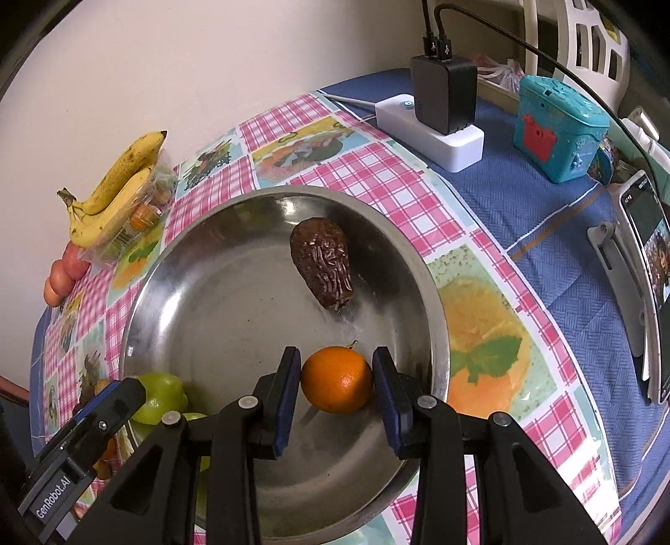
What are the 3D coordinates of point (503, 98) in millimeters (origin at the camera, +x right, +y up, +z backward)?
(246, 274, -231)

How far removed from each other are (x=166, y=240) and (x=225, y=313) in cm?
14.1

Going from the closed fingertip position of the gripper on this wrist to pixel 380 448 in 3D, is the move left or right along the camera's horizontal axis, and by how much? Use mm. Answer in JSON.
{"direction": "right", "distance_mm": 23}

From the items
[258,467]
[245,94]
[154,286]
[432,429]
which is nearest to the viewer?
[432,429]

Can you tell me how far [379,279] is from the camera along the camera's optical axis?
14.8 cm

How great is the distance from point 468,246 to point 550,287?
6.6cm

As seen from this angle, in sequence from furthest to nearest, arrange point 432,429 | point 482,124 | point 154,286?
point 482,124 → point 154,286 → point 432,429

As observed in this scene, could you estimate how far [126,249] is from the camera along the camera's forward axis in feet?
0.93

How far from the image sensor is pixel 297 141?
0.868ft

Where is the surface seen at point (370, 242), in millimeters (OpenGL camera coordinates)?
(21, 27, -146)

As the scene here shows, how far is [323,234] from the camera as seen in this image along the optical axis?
14.6 centimetres

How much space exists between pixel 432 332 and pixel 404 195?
0.377 ft

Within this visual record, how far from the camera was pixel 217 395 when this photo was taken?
0.16 metres

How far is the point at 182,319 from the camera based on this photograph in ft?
0.62

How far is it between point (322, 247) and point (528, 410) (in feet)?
0.51

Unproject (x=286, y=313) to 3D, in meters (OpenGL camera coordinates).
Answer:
(-0.031, -0.017, -0.169)

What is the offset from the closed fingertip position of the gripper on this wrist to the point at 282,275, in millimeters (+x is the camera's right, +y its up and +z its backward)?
(-38, 46, -53)

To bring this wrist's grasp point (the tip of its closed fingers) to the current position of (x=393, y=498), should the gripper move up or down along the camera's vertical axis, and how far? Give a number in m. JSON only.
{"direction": "down", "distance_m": 0.052}

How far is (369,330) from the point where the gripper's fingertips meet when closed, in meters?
0.03

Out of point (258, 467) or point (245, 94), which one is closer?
point (258, 467)

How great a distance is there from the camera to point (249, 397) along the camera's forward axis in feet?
0.27

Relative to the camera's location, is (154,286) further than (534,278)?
Yes

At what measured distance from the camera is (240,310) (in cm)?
18.0

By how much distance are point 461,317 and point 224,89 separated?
0.44 m

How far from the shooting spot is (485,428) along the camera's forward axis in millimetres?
67

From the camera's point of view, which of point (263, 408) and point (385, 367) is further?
point (385, 367)

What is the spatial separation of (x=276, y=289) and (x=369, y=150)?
0.15m
